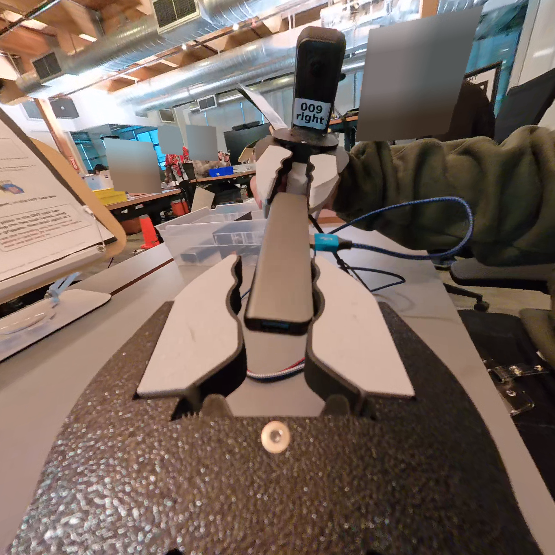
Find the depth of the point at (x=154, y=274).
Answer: 1.8 feet
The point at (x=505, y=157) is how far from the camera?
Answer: 0.9 feet
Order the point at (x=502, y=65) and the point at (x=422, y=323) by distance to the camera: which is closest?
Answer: The point at (x=422, y=323)
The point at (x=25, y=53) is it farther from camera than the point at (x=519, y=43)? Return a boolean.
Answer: True
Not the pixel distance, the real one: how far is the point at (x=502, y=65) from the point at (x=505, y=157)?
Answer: 19.8 feet
